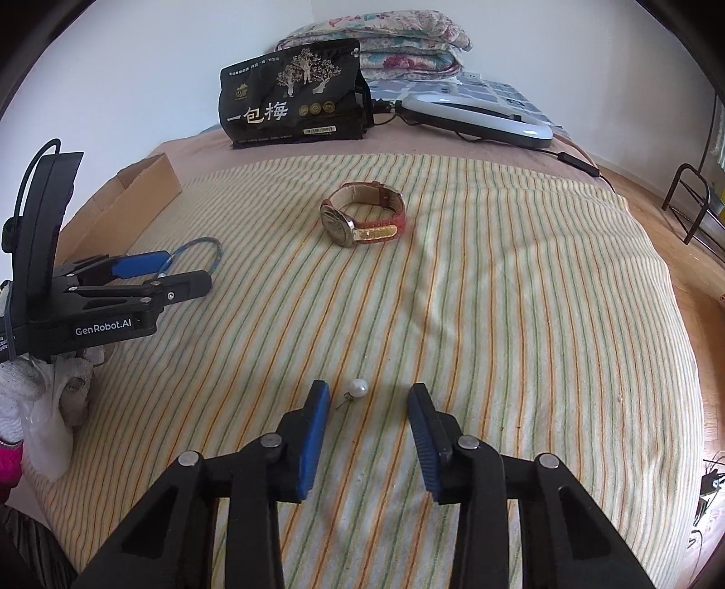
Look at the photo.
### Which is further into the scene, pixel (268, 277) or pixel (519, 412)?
pixel (268, 277)

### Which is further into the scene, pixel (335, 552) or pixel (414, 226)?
pixel (414, 226)

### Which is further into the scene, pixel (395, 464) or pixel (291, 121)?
pixel (291, 121)

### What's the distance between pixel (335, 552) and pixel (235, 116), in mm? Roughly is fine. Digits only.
507

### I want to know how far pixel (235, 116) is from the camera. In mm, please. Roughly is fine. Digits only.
318

